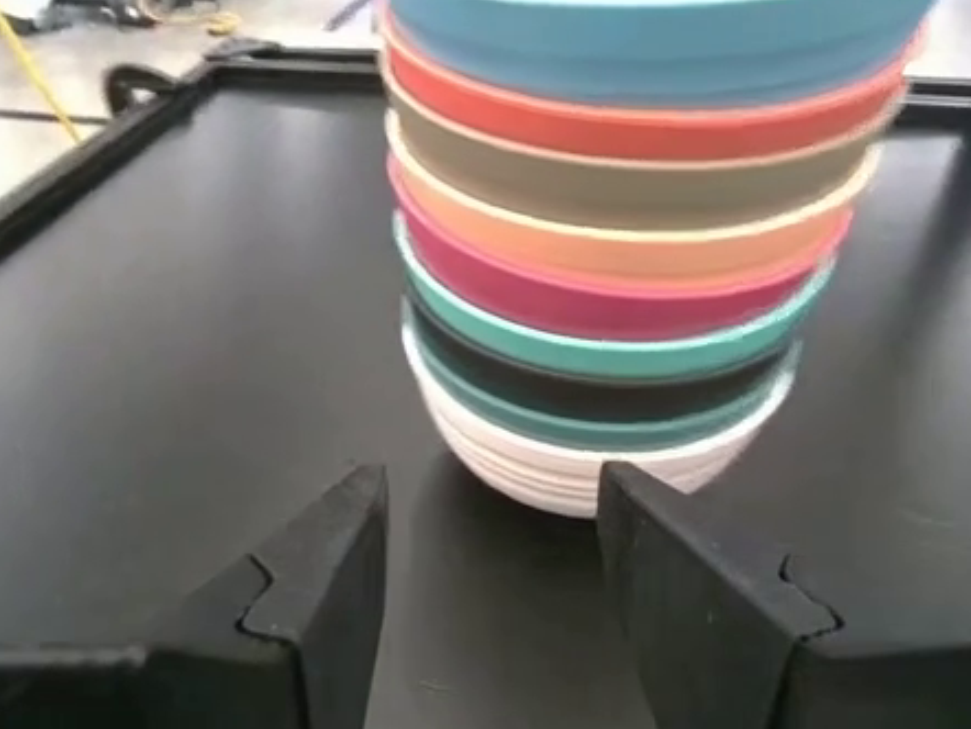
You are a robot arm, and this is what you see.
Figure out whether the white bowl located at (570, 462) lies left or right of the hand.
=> right
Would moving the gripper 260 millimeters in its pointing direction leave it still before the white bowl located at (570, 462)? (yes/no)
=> no
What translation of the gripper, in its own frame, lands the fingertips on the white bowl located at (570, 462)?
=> right: 34 millimeters; down: 49 millimeters; forward: 109 millimeters
